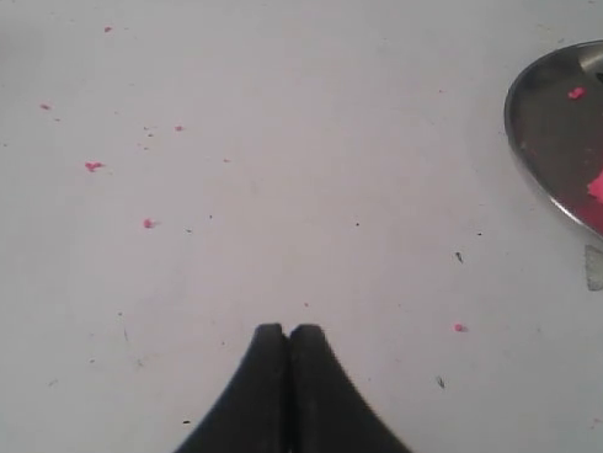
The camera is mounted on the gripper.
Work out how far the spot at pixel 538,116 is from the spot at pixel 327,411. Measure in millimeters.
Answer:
365 mm.
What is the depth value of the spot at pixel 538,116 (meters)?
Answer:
0.402 m.
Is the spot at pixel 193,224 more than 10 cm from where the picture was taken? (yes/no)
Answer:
Yes.
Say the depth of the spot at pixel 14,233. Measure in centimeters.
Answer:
30.9 cm.
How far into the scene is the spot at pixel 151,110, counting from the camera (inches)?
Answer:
15.5 in.
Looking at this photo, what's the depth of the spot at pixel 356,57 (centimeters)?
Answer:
45.7 cm.
